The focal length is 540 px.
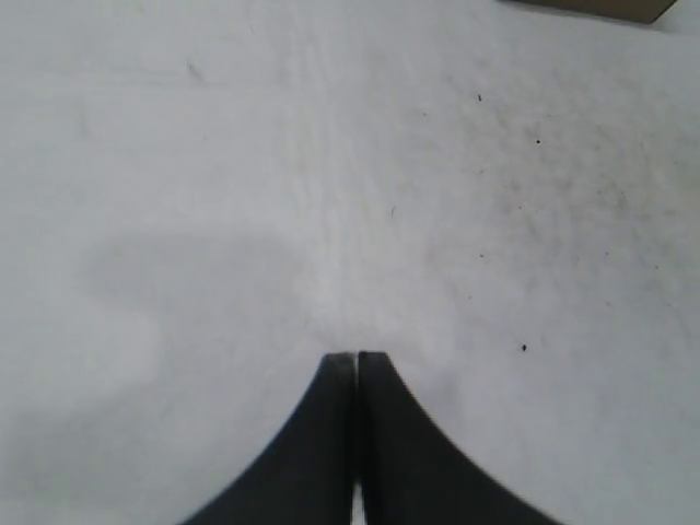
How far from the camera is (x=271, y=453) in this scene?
7.7 cm

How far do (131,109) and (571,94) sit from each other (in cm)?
28.6

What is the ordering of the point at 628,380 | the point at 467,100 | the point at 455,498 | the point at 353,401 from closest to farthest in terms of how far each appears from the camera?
the point at 455,498
the point at 353,401
the point at 628,380
the point at 467,100

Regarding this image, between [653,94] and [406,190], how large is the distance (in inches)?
9.63

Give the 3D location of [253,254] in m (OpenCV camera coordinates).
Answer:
(-0.045, 0.007, 0.246)

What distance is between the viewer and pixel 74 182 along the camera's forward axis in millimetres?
233

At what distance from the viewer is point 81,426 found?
0.194 m

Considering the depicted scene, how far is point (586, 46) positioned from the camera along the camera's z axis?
41.1 centimetres

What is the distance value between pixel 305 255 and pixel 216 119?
84 millimetres

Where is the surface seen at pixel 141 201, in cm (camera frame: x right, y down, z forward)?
(-9.2, -1.7, 23.9)

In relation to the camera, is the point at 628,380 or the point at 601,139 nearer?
the point at 628,380

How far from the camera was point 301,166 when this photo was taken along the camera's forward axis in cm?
27.6

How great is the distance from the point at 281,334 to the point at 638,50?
1.234ft

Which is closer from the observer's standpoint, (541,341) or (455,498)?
(455,498)

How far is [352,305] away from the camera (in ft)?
0.823

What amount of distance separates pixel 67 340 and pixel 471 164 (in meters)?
0.225

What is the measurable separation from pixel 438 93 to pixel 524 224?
0.097m

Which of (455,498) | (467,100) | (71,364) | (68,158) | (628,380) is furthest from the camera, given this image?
(467,100)

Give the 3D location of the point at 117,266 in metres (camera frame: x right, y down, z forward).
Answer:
(-0.096, 0.011, 0.223)

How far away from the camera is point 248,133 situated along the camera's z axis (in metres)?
0.274

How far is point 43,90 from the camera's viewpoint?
0.813ft

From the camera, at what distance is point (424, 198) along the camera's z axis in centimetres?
29.3

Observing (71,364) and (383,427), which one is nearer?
(383,427)
